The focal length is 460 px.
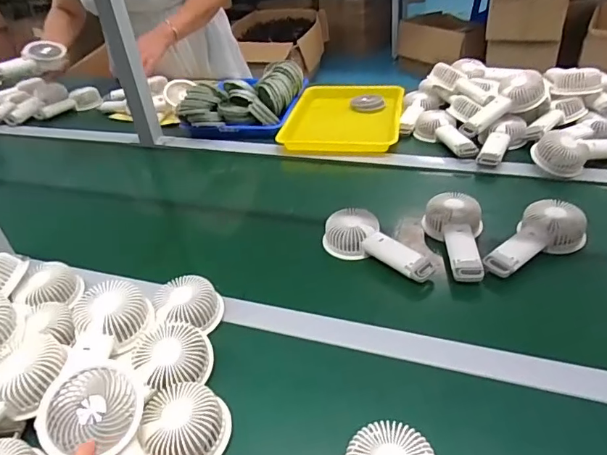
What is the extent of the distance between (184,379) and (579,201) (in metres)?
0.72

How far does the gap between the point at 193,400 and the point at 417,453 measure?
0.22 metres

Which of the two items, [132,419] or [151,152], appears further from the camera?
[151,152]

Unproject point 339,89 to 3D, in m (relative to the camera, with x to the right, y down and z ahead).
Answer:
(0.088, -0.341, 1.142)

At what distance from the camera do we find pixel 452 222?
680 millimetres

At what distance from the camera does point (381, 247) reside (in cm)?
66.0

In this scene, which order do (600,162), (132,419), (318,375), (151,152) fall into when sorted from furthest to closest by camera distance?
(151,152) → (600,162) → (318,375) → (132,419)

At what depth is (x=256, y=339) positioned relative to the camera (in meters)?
0.57

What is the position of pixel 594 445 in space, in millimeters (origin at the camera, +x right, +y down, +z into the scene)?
(272, 204, 432)

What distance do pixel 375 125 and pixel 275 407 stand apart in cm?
67.2

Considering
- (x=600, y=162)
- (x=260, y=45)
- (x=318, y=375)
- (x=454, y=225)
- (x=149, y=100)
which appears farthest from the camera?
(x=260, y=45)

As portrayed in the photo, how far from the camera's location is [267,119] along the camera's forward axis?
1006mm

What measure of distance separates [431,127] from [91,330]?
28.21 inches

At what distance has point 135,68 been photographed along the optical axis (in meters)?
0.94

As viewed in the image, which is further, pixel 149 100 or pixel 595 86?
pixel 149 100

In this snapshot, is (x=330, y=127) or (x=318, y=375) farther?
(x=330, y=127)

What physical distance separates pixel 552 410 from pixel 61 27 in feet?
4.73

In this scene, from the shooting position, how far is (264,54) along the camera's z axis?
260.1 centimetres

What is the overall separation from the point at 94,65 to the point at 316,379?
1.16 metres

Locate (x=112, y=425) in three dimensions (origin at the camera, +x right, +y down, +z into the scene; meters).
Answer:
(-0.173, 0.180, 0.421)

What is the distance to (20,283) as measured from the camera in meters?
0.63

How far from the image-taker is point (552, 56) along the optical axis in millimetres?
2068

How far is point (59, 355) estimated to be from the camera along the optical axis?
0.50 metres
